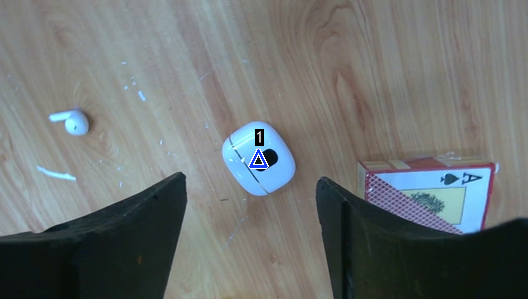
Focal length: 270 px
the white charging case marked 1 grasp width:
0.045 m
